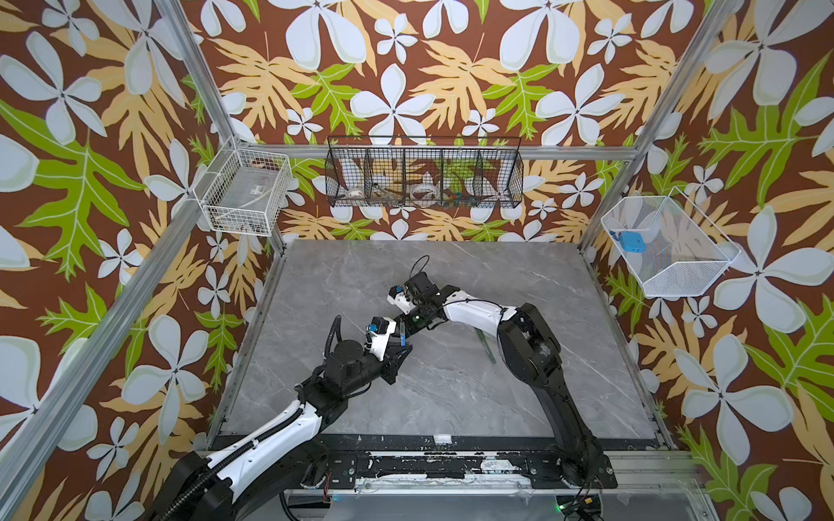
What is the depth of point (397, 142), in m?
0.949
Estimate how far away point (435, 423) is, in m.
0.832
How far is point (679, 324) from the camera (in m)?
0.810
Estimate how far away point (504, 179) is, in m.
1.000
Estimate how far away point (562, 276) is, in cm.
115.3
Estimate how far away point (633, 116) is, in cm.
88.6
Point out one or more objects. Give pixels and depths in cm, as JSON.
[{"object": "green pen", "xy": [489, 351], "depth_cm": 94.9}, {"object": "blue object in basket", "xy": [631, 240], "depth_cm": 87.5}, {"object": "black wire basket", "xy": [448, 173], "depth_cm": 99.5}, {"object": "black base rail", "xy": [354, 462], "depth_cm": 76.4}]
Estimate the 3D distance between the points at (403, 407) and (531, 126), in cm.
85.8
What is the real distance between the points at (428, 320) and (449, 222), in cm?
46.4
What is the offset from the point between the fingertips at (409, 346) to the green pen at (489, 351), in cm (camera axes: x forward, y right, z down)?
15.8, 23.4, 5.0
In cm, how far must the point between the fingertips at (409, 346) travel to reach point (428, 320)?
10.3
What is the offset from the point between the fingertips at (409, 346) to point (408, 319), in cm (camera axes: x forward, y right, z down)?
10.5, -0.4, -5.3
